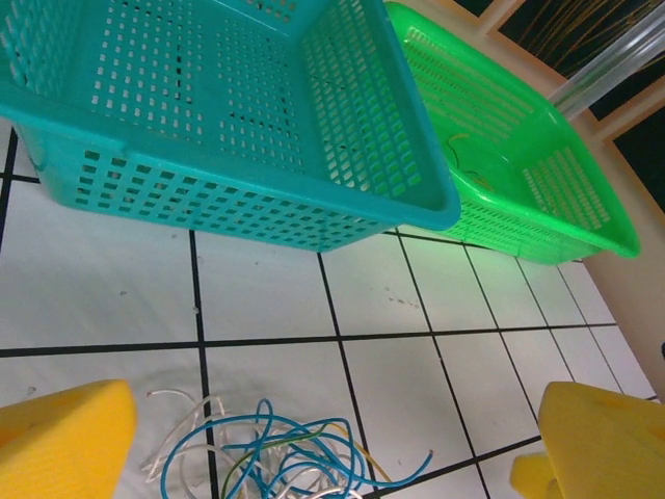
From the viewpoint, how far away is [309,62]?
42.2 cm

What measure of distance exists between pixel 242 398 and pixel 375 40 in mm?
311

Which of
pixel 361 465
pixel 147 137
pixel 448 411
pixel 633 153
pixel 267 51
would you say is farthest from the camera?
pixel 633 153

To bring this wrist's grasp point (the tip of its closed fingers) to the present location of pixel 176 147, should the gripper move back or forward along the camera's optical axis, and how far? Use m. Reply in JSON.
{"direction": "forward", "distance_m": 0.069}

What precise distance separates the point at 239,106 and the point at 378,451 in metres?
0.29

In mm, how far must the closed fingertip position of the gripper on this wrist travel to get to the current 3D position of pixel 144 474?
150

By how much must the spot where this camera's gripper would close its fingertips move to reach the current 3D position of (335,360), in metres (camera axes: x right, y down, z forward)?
(0.002, 0.040, 0.190)

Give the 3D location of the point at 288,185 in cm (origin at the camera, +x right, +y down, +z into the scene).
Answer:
(-1.9, -3.0, 18.8)

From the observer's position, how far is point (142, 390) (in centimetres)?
20.9

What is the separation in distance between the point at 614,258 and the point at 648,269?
0.05m

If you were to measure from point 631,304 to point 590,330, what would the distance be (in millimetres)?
162

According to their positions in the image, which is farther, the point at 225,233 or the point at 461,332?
the point at 461,332

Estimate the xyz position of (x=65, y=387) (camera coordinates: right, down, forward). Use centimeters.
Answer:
(-12.5, 6.4, 19.2)

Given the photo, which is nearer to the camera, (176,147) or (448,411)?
(176,147)

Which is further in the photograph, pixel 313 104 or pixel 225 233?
pixel 313 104

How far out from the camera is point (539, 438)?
0.36 meters

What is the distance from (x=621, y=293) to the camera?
0.63 metres

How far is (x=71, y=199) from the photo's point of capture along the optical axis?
21.7 centimetres

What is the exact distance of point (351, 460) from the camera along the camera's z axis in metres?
0.23

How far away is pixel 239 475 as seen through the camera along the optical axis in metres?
0.21

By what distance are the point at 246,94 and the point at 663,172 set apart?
0.62 metres

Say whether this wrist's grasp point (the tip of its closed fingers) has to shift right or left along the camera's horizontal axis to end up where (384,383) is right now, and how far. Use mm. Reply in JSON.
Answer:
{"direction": "right", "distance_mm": 38}

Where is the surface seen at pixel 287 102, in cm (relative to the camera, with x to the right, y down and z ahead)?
(-4.2, -14.4, 39.6)

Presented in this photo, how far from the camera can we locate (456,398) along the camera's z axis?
1.081ft

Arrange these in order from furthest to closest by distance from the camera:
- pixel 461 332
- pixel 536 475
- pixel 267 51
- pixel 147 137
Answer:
pixel 267 51 → pixel 461 332 → pixel 536 475 → pixel 147 137

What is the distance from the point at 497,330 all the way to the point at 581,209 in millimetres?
259

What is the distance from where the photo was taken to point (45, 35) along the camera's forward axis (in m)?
0.21
